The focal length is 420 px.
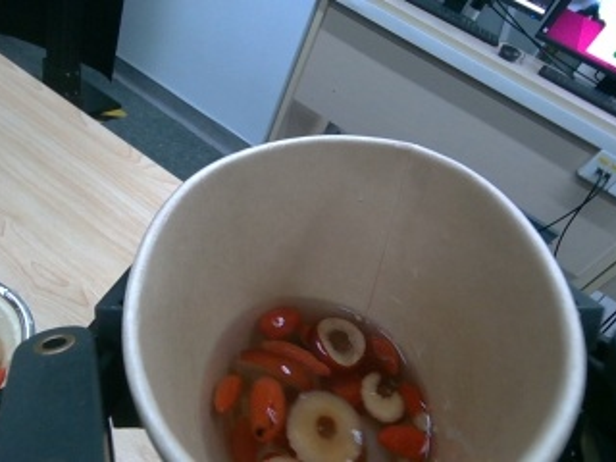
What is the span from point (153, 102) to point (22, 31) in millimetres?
506

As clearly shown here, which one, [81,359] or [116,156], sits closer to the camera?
[81,359]

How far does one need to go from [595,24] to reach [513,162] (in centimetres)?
50.9

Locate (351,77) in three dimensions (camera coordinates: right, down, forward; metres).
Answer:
(0.142, -0.505, 1.383)

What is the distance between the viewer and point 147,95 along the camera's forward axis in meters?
1.764

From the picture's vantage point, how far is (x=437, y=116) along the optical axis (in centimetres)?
131.1

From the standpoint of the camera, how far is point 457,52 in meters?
1.182

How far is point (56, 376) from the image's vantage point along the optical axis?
5.6 cm

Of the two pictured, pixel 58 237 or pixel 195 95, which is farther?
pixel 195 95

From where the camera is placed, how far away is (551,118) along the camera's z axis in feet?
3.763

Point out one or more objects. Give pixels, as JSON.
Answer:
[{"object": "cup", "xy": [424, 220]}]

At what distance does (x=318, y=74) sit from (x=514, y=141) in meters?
0.659

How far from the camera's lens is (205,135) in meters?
1.707

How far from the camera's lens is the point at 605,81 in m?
1.376

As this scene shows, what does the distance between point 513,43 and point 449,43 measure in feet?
1.802

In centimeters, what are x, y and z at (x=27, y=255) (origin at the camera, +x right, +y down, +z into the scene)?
(-23.0, 2.0, 33.3)

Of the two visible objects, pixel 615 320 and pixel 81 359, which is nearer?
pixel 81 359

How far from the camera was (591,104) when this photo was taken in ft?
4.057
